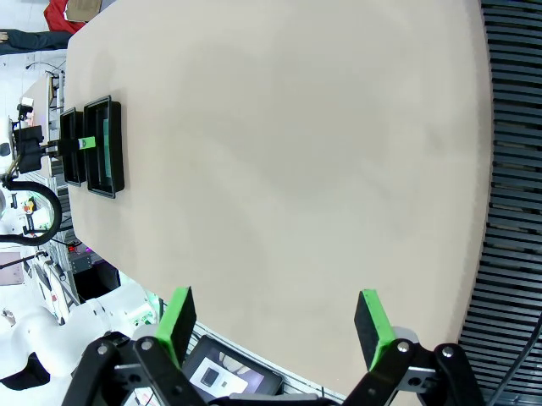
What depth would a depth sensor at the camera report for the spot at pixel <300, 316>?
35.2 cm
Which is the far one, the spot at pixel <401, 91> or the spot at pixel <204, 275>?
The spot at pixel <204, 275>
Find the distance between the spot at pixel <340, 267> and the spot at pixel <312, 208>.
6.9 cm
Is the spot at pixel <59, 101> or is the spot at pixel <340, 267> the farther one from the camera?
The spot at pixel <59, 101>
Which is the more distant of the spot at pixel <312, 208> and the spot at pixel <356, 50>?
The spot at pixel <312, 208>
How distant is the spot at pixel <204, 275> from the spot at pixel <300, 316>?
16.5 cm
